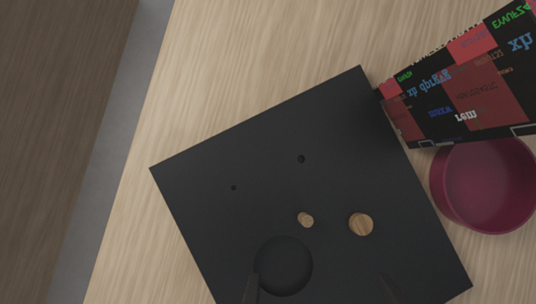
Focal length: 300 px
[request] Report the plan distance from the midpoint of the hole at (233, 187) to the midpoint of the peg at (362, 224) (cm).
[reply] 11
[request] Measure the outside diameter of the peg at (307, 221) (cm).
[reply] 1
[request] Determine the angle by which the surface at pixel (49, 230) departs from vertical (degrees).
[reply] 0
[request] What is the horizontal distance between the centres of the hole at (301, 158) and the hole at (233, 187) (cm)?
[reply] 6
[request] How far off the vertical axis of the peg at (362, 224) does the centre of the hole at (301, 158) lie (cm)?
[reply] 7
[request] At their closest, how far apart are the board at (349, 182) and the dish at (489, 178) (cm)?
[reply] 1
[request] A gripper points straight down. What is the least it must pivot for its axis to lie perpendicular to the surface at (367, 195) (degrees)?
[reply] 0
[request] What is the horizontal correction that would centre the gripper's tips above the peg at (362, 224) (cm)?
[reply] 6
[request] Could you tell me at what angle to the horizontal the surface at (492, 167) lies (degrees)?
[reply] 0
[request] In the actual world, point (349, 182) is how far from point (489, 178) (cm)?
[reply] 14
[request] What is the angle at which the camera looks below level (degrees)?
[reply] 85
